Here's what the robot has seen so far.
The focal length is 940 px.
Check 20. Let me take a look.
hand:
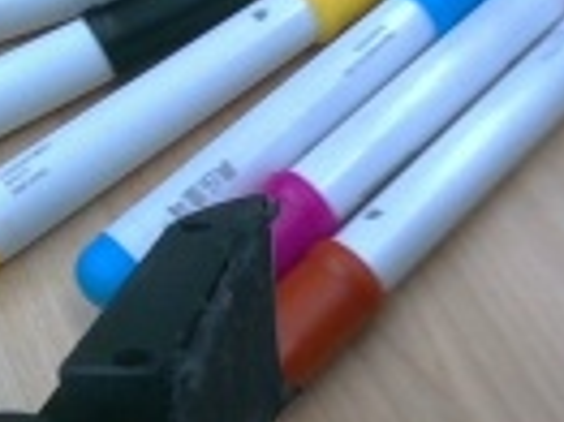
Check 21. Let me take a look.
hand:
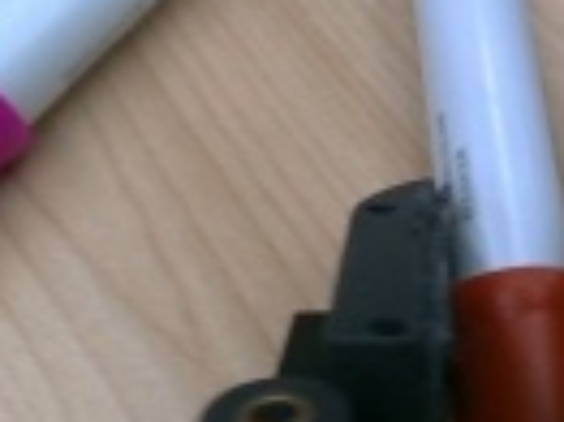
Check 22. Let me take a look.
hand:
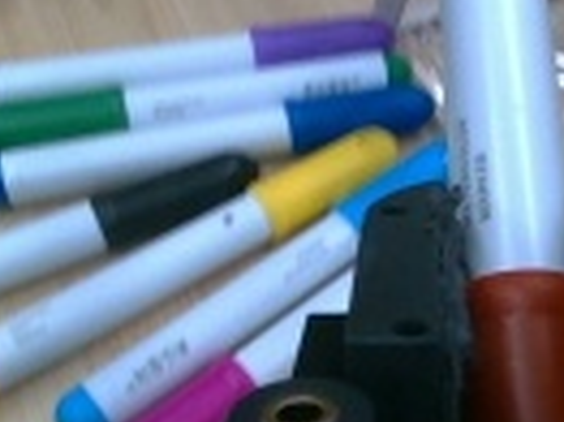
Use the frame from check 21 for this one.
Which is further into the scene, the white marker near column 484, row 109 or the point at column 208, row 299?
The point at column 208, row 299

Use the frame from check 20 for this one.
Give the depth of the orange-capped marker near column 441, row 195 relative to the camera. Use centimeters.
17.8 cm

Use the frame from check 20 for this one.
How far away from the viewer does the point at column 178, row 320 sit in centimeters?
7.9 cm

